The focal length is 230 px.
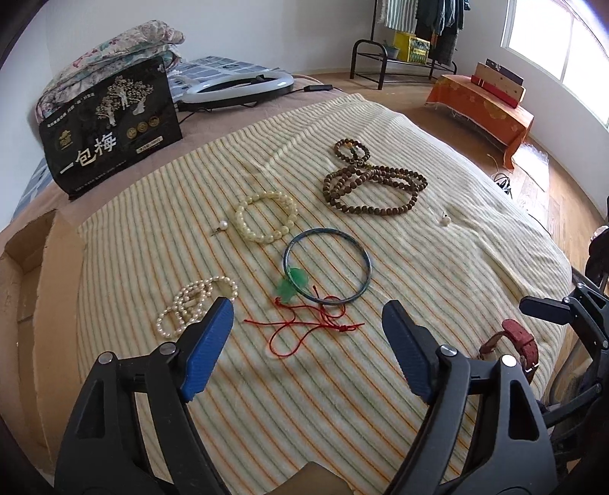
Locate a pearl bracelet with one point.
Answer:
(194, 305)

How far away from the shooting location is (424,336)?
0.080 m

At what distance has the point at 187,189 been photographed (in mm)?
234

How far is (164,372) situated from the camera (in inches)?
2.25

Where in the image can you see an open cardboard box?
(23, 267)

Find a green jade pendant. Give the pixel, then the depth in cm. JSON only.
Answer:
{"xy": [298, 277], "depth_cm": 17.7}

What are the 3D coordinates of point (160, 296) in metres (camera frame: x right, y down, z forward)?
(-0.117, 0.045, 0.160)

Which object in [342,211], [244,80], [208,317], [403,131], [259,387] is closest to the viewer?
[208,317]

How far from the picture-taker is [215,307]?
0.100 m

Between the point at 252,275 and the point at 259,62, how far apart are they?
177.3 cm

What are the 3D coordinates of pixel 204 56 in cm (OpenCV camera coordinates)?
(-65.4, -119.1, 106.4)

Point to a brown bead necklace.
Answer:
(373, 183)

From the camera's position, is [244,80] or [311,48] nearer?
[244,80]

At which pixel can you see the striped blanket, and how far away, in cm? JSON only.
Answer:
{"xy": [305, 400], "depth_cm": 12.4}

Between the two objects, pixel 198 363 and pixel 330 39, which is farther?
pixel 330 39

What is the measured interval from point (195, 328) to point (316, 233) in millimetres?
137

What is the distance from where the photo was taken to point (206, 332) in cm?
8.2

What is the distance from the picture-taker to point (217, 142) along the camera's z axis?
0.288m

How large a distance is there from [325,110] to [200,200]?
270 millimetres

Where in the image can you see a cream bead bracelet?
[267, 217]

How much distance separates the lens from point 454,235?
0.207 metres

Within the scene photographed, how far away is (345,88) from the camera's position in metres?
1.415

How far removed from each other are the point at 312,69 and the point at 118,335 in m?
2.118
